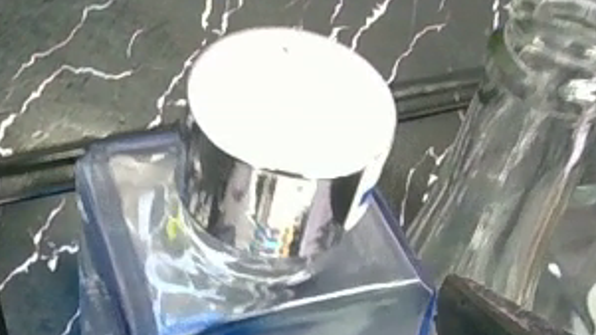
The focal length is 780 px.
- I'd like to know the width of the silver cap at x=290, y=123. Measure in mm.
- About 32 millimetres.
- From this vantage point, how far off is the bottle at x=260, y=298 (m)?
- It's 0.136 metres away.
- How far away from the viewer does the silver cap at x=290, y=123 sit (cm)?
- 11.9 centimetres.
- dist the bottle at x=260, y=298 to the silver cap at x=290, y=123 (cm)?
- Roughly 3.4 centimetres in a straight line.
